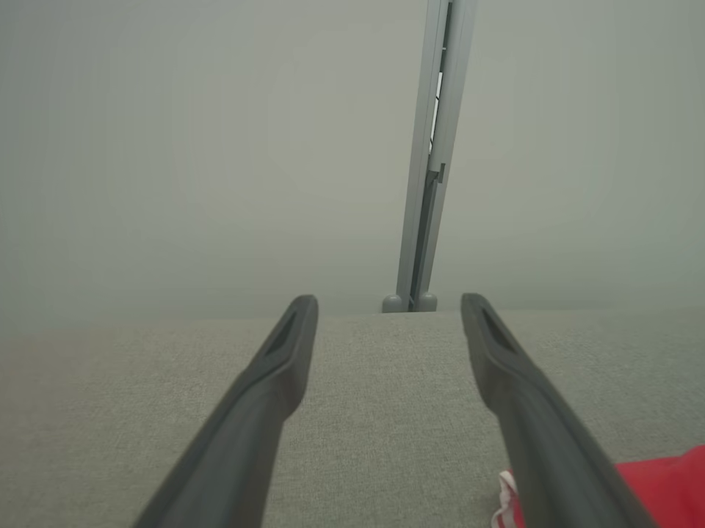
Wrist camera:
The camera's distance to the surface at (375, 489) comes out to 21.9 centimetres.
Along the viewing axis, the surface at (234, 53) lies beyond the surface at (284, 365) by 47.7 centimetres.
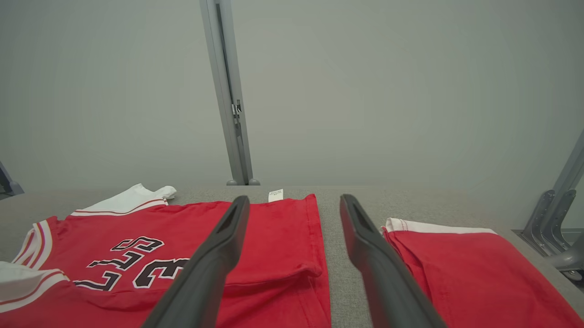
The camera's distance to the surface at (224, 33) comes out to 60.1 centimetres.
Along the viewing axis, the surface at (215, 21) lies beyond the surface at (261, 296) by 37.2 centimetres.
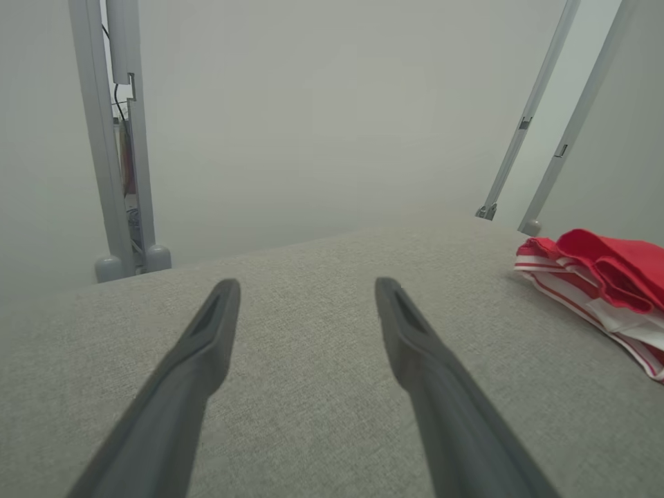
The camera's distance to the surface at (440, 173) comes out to 92.2 centimetres.
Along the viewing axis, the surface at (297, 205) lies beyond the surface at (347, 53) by 10.1 centimetres.
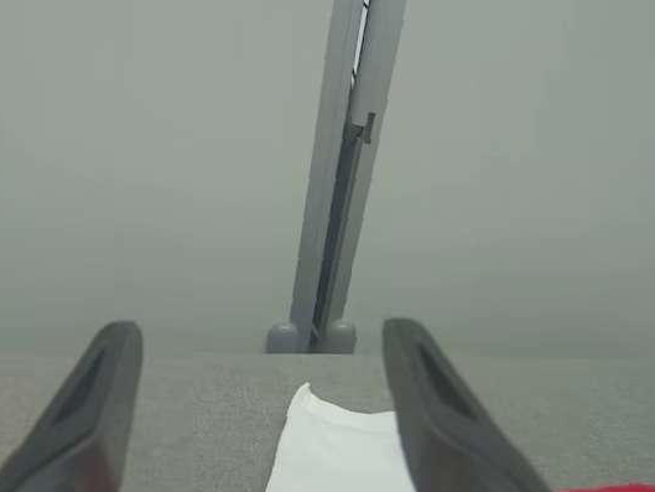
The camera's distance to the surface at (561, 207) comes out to 78.3 centimetres.
